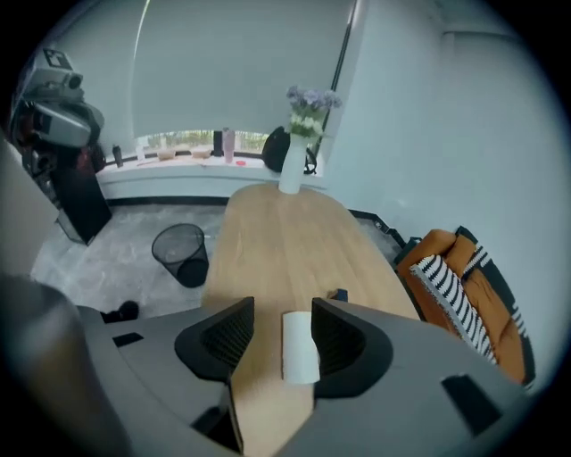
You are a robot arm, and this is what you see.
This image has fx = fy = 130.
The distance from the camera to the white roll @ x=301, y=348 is 17.1 centimetres.
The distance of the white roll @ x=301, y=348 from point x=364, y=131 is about 139.0 centimetres.
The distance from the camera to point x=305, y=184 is 114.7 centimetres.
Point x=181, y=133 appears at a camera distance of 88.3 centimetres.
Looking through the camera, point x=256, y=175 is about 102.7 centimetres away.
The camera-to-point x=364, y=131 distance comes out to 85.4 centimetres.
